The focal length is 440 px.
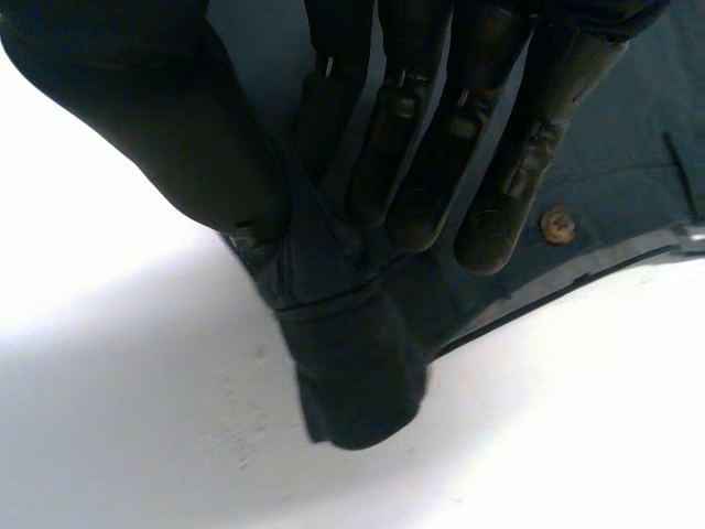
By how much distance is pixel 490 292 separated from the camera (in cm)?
18.8

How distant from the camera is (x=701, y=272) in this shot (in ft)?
0.80

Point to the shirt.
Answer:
[353,364]

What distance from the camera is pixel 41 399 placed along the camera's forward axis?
14.1 centimetres

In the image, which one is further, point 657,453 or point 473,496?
point 657,453

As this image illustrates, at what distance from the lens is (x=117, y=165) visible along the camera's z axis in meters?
0.16

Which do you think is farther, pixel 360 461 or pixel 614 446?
pixel 614 446

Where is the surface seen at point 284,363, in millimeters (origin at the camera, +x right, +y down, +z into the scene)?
(-24, 38, 162)

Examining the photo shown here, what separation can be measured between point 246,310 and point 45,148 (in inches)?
3.72

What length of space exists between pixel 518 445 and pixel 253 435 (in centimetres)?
11.0

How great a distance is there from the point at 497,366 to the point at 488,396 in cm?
1.4

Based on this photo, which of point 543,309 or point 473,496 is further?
point 543,309

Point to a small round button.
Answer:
(559, 223)

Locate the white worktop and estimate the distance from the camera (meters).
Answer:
(132, 420), 0.144 meters

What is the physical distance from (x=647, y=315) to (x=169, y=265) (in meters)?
0.23

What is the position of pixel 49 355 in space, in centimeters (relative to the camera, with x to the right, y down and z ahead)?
(-10.0, 3.2, 14.4)

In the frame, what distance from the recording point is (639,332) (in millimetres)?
220

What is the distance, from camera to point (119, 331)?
149 millimetres

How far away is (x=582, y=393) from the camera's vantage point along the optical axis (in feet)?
0.65

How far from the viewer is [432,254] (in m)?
0.19
